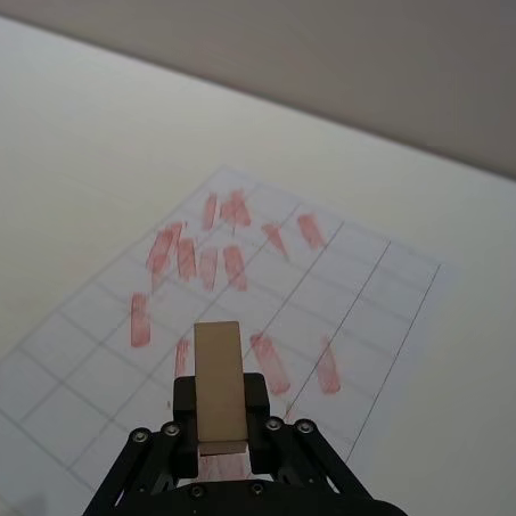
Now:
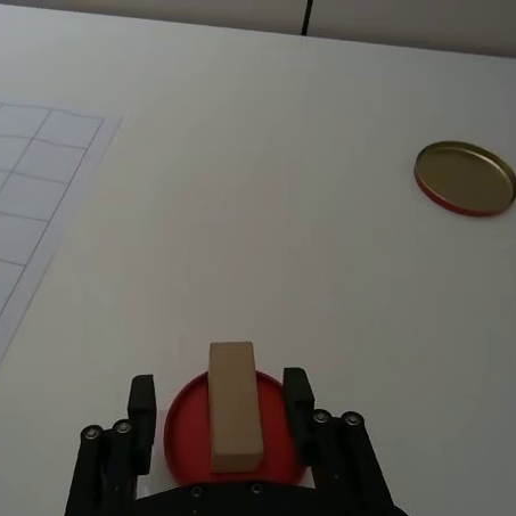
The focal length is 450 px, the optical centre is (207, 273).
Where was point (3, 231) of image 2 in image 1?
[354, 354]
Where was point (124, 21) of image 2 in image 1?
[450, 164]
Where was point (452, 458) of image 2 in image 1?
out of view
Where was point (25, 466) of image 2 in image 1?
out of view
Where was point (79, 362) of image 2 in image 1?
out of view
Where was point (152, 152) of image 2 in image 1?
[491, 312]
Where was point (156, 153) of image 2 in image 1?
[496, 314]
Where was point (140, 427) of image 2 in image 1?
on the gripper
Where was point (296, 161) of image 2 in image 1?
out of view
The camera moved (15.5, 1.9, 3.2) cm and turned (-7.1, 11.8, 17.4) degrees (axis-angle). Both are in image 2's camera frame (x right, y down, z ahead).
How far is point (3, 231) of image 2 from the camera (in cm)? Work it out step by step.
In image 1: (354, 354)
Lens distortion: small
Without the rotation = (354, 354) rotated by (7.1, -11.8, -17.4) degrees = (265, 264)
Shift in x = 265 - 3 = 262 px
Pixels from centre = 265 - 207 = 58 px
Depth = (focal length * move right - pixels from centre * move ahead) / shift = (450 * 15.5 - 58 * 3.2) / 262 = (6975 - 185.6) / 262 = 6789.4 / 262 = 25.9 cm
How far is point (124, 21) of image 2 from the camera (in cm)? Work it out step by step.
In image 1: (450, 164)
Lens distortion: small
Without the rotation = (450, 164) rotated by (7.1, -11.8, -17.4) degrees = (301, 61)
Shift in x = 301 - 124 = 177 px
Pixels from centre = 301 - 207 = 94 px
Depth = (focal length * move right - pixels from centre * move ahead) / shift = (450 * 15.5 - 94 * 3.2) / 177 = (6975 - 300.8) / 177 = 6674.2 / 177 = 37.7 cm
